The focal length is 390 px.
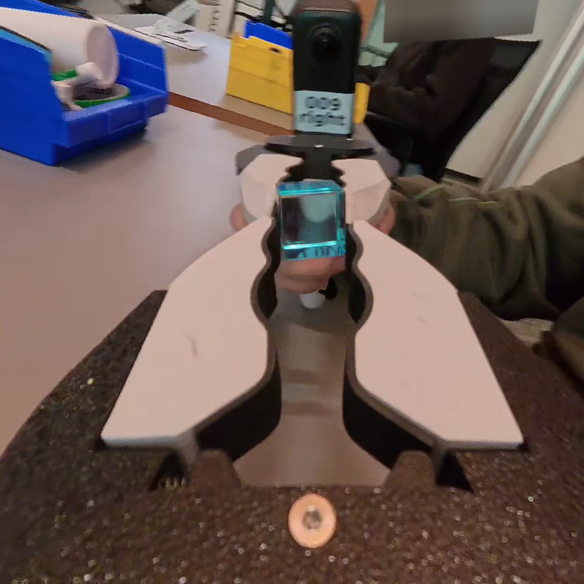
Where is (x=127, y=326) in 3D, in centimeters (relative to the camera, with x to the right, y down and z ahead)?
(-3.5, 0.7, 8.6)

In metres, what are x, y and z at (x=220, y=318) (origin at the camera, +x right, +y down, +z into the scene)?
(-0.015, 0.005, 0.087)

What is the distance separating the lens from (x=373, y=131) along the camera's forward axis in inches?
41.08

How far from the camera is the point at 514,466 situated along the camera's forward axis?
5.9 cm

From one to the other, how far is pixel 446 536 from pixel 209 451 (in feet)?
0.115

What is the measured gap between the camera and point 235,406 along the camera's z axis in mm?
70

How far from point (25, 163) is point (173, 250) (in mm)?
173

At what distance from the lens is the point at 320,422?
0.758ft

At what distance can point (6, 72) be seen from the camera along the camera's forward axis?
311 mm

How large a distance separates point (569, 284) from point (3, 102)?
0.552 metres

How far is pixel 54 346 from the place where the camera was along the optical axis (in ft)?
0.728

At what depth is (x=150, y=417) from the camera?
69 mm

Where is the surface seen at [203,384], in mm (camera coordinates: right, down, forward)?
(-16, 16, 74)

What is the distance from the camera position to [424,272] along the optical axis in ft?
0.319

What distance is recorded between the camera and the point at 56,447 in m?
0.066
